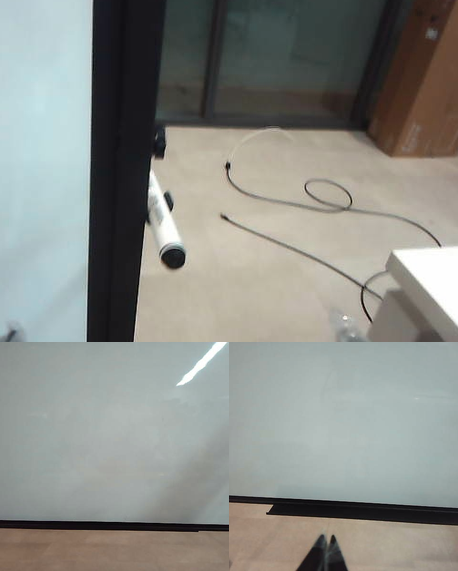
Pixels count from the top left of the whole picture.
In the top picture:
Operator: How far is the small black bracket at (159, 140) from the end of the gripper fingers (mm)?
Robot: about 184 mm
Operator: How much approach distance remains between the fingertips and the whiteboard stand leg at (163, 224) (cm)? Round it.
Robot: about 15 cm
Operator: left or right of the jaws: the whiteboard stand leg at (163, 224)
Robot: left
